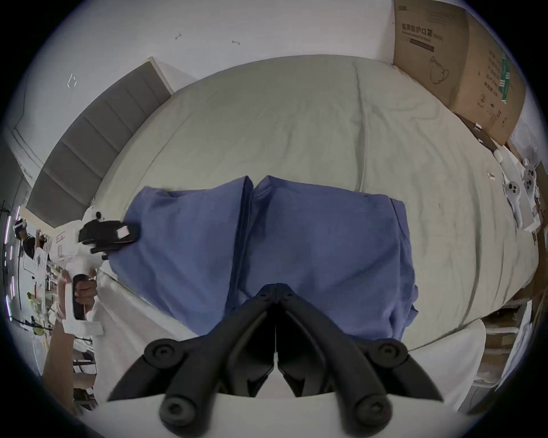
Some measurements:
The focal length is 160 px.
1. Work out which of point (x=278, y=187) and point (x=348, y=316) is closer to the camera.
That would be point (x=348, y=316).
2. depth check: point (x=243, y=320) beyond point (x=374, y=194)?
no
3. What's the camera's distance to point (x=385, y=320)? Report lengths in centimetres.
11.6 centimeters, roughly.
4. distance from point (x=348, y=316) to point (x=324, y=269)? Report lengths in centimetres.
Best guess: 5.4 centimeters.
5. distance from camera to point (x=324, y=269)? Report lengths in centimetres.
It's 15.2 centimeters away.
